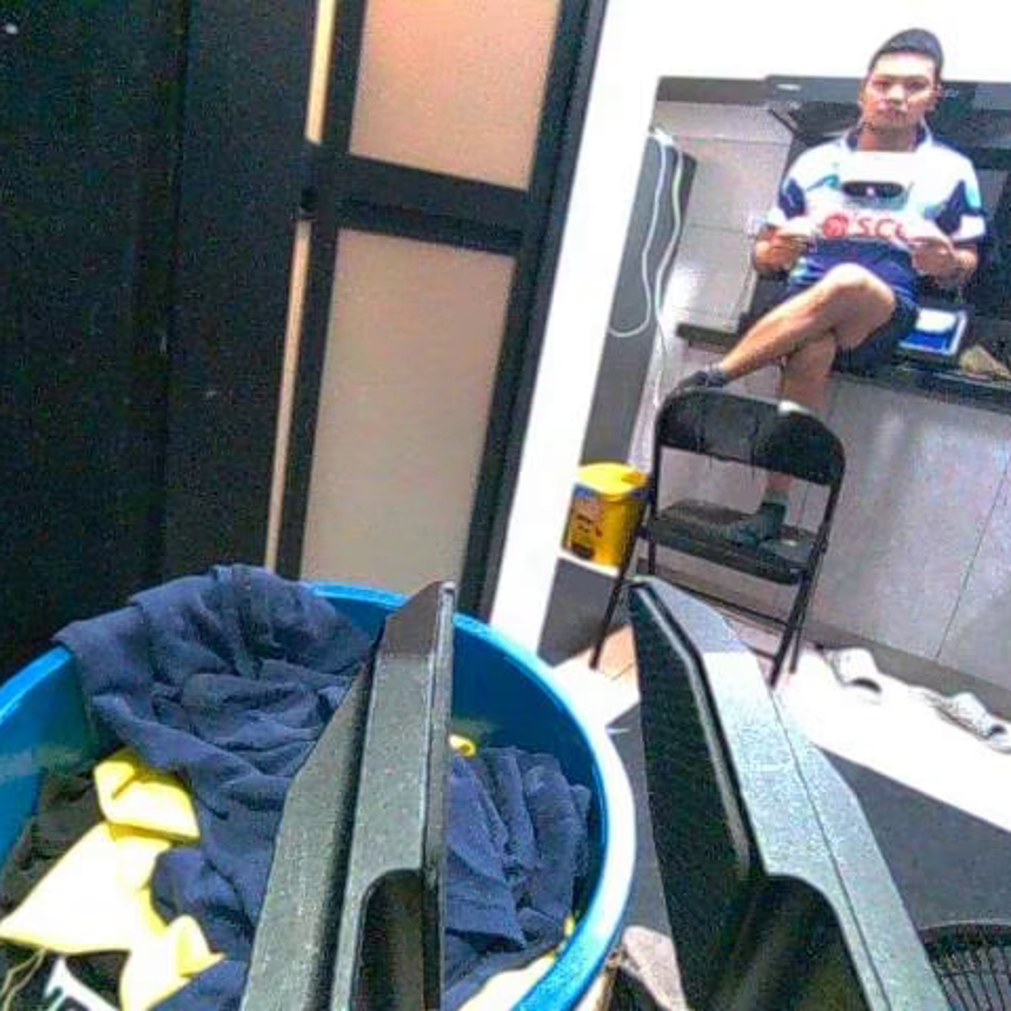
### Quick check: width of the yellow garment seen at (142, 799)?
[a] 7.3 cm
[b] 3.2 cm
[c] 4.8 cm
[b] 3.2 cm

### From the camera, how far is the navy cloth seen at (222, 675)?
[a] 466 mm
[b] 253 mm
[a] 466 mm

